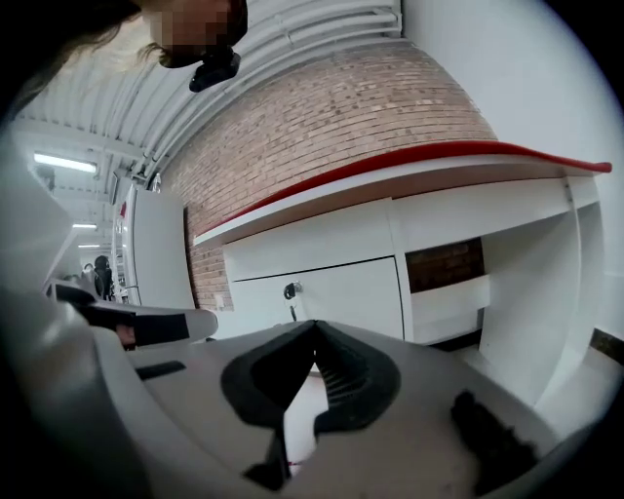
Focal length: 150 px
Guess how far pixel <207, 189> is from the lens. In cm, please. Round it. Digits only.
111
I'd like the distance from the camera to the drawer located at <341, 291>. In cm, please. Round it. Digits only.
20
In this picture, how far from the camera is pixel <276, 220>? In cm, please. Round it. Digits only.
20
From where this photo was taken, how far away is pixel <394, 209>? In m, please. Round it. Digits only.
0.18
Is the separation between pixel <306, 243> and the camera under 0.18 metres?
no
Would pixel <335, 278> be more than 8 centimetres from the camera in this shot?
yes
